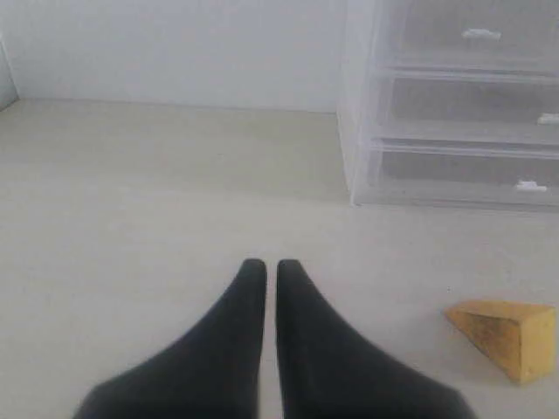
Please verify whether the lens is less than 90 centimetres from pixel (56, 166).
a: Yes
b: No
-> a
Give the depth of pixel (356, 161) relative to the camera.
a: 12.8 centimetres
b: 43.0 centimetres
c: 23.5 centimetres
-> b
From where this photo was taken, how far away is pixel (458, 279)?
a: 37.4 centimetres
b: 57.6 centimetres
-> a
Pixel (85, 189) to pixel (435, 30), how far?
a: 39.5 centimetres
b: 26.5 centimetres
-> a
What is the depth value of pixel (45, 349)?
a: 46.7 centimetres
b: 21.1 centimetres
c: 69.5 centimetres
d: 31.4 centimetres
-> d
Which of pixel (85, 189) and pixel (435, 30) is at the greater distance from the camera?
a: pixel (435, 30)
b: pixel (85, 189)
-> b
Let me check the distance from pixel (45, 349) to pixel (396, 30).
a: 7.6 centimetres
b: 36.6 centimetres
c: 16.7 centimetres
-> b
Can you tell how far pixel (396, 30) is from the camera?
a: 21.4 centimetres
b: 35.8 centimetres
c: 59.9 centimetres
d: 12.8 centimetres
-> b
